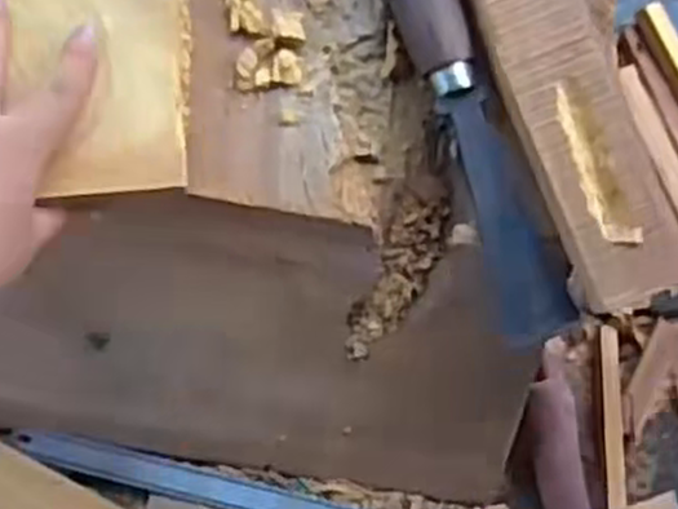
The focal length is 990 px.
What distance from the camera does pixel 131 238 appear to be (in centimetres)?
52.0

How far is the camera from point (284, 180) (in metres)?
0.488

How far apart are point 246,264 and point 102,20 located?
133mm

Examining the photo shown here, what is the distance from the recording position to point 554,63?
18.42 inches

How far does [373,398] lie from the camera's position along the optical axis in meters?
0.570

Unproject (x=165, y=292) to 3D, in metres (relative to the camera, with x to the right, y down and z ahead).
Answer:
(-0.091, 0.021, 0.541)

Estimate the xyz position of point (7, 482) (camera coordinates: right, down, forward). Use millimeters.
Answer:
(-192, 134, 596)

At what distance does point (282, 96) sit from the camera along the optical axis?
1.618 feet

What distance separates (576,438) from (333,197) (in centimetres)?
23.1

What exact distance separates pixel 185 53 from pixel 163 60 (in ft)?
0.047

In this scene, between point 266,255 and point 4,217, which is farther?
point 266,255

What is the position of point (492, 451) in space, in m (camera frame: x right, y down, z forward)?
(0.093, 0.119, 0.584)

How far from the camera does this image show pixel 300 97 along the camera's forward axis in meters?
0.494

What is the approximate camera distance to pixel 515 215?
48.6cm

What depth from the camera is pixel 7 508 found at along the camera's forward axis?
59.0cm

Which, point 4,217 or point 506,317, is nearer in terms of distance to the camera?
point 4,217

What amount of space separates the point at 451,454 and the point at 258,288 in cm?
16.3

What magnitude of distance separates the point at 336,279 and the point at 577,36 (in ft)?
0.562

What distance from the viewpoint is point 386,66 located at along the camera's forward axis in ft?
1.651

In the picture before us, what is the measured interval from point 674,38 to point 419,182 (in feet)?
0.763
